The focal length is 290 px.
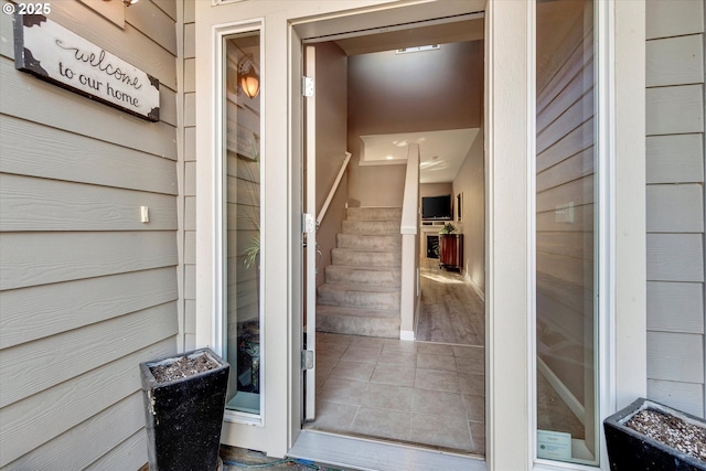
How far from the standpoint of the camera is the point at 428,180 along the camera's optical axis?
9977 mm

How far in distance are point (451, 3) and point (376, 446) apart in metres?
1.98

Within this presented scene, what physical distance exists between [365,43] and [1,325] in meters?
3.79

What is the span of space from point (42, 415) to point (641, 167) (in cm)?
218

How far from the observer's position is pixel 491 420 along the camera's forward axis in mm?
1157

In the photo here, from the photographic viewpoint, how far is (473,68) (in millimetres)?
3977

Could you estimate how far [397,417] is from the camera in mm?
1607

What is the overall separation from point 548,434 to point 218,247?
1.62 meters

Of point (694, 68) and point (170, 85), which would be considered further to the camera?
point (170, 85)

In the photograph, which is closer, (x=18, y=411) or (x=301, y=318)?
(x=18, y=411)

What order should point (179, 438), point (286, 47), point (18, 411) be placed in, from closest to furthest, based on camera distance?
point (18, 411) → point (179, 438) → point (286, 47)

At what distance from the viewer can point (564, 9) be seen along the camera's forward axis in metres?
1.17

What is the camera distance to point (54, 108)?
3.15 ft

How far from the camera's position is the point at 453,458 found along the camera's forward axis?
130 cm

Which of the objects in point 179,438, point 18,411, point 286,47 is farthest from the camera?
point 286,47

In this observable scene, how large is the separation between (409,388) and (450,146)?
18.2 ft

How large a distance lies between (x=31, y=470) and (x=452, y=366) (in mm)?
2229

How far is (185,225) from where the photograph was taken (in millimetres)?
1433

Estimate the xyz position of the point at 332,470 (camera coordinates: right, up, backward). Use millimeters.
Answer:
(-89, -1025, -1264)

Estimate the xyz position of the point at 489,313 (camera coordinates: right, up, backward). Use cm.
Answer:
(55, -32, -118)

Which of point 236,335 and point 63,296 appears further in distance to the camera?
point 236,335

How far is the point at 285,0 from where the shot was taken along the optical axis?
4.27 ft

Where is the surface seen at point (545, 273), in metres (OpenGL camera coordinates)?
(0.78, -0.15, -1.18)
